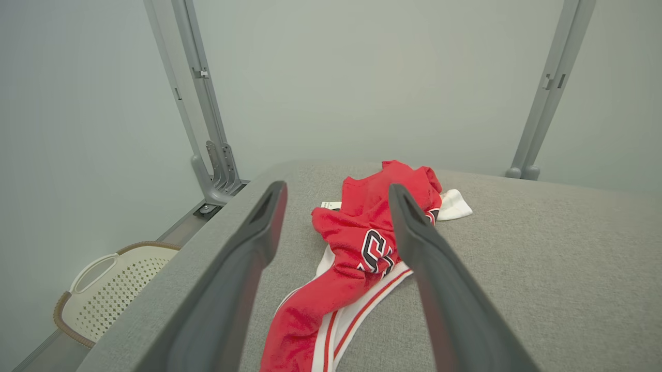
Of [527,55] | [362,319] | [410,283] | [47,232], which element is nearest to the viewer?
[362,319]

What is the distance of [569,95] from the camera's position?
0.600 metres

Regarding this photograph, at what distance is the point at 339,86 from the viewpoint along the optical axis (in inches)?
28.40

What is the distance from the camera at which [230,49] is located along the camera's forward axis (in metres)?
0.746

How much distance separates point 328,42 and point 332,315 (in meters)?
0.656

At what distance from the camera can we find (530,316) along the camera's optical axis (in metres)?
0.224

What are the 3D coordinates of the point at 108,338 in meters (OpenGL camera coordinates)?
(-0.229, -0.169, -0.249)

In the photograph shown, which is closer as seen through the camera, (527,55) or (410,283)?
(410,283)

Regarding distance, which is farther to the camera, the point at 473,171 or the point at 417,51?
the point at 473,171

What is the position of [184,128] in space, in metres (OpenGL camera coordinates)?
(-0.442, 0.145, -0.771)

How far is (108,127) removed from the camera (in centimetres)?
56.1

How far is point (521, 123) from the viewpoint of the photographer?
64.9cm

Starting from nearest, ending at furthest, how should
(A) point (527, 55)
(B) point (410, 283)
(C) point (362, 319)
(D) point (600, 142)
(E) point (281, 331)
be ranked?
(E) point (281, 331), (C) point (362, 319), (B) point (410, 283), (A) point (527, 55), (D) point (600, 142)

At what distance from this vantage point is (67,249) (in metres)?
0.508

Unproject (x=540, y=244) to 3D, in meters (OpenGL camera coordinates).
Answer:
(0.253, -0.083, -0.295)

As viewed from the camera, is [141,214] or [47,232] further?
[141,214]

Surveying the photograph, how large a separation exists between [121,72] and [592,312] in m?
0.887

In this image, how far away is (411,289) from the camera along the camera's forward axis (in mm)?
256

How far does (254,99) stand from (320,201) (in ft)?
1.815

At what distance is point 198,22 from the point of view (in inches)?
28.66

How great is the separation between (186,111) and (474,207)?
801 mm

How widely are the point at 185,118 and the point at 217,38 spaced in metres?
0.255

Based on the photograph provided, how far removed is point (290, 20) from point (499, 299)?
28.86 inches
